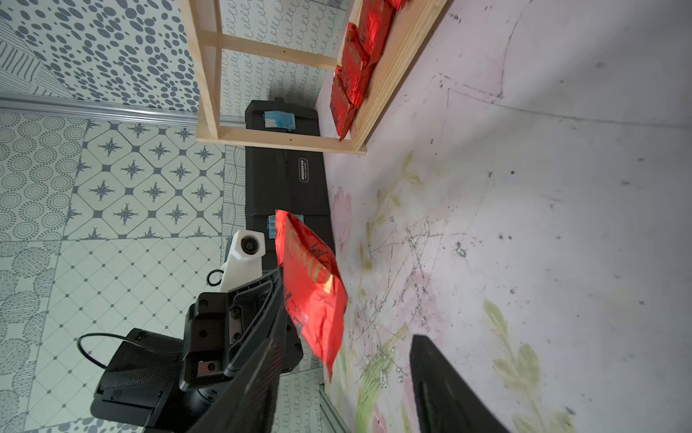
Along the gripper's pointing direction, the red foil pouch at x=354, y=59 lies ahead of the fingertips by 27.3 cm.
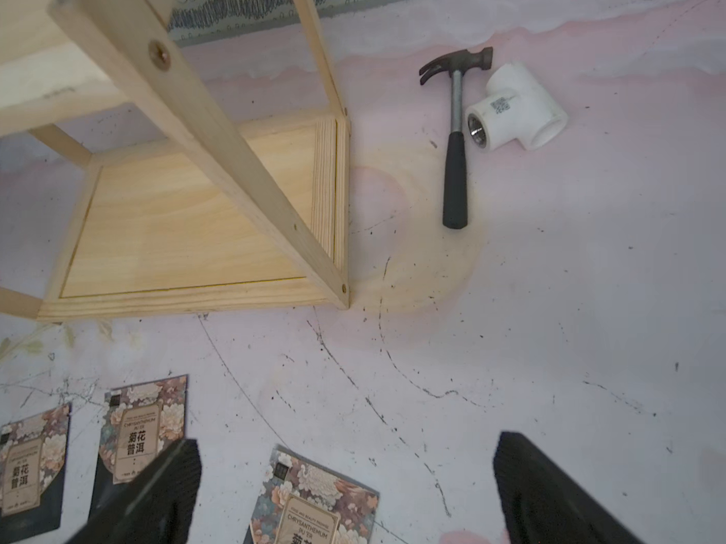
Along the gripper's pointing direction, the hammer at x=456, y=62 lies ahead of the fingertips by 29.5 cm.
